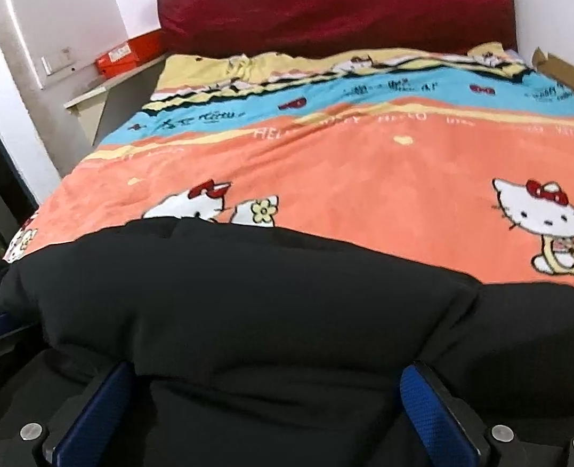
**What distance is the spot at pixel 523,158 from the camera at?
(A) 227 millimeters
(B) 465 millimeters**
(B) 465 millimeters

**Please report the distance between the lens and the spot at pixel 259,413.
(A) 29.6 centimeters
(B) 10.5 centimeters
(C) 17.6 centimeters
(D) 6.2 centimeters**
(B) 10.5 centimeters

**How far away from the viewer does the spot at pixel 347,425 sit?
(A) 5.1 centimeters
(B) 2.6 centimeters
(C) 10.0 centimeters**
(C) 10.0 centimeters

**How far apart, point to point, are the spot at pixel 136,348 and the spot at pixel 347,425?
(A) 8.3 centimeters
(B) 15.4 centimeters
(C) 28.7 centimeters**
(A) 8.3 centimeters

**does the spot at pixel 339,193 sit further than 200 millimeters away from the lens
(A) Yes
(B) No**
(A) Yes

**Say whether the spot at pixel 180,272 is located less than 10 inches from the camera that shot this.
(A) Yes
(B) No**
(A) Yes

